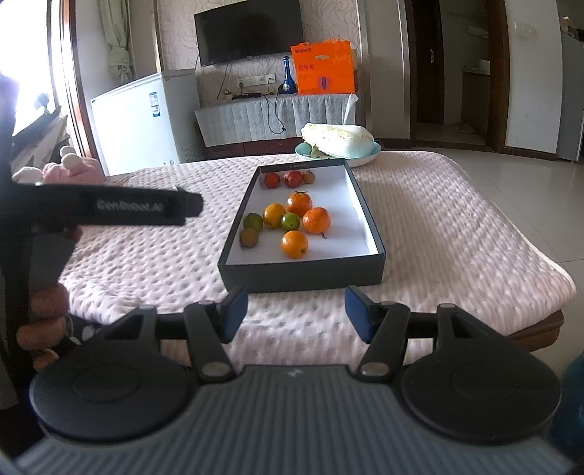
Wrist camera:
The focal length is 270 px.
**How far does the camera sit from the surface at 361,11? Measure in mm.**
1620 mm.

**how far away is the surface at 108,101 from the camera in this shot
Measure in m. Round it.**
1.63 m.

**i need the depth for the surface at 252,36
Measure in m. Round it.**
1.81 m.

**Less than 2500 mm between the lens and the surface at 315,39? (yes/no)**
Yes.

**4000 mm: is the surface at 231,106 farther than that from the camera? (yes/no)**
No.

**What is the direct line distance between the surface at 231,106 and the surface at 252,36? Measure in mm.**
670 mm.

